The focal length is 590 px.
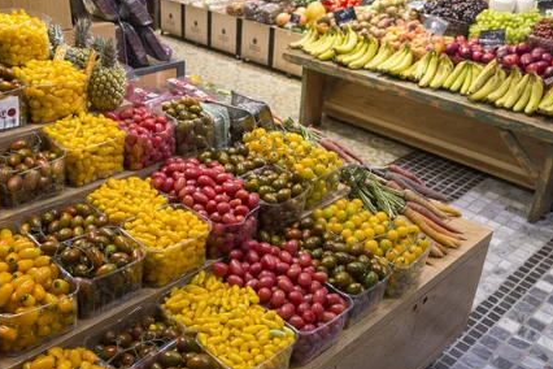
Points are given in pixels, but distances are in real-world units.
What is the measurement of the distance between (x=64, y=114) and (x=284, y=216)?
1068mm

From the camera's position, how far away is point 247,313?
2022mm

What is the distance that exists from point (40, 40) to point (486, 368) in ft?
8.64

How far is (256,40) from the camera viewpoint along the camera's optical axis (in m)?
6.91

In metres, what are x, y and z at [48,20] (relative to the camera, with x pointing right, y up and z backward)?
(-1.18, 0.85, -3.00)

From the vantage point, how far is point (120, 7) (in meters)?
3.91

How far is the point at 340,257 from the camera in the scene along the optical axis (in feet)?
7.63

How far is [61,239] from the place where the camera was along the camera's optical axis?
2.08m

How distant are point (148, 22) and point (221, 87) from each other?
2172mm

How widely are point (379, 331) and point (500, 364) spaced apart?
1026 millimetres

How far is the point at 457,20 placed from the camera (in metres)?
5.20

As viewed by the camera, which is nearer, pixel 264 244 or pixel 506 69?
pixel 264 244

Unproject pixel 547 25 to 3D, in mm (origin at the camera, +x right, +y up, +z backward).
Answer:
(2101, 1237, -4653)

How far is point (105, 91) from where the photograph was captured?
2.70 m

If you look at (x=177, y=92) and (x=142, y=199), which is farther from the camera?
(x=177, y=92)

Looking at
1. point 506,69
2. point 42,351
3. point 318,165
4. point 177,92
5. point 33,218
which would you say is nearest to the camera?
point 42,351

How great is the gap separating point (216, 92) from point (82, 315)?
67.8 inches

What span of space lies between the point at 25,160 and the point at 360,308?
4.60 feet

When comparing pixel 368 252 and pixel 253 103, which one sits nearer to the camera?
pixel 368 252

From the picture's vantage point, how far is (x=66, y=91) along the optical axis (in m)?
2.52

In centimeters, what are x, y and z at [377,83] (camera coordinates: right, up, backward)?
(81, 82, -481)

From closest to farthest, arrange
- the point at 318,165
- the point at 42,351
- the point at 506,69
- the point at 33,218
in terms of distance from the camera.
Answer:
the point at 42,351 < the point at 33,218 < the point at 318,165 < the point at 506,69

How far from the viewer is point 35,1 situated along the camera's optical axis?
314cm
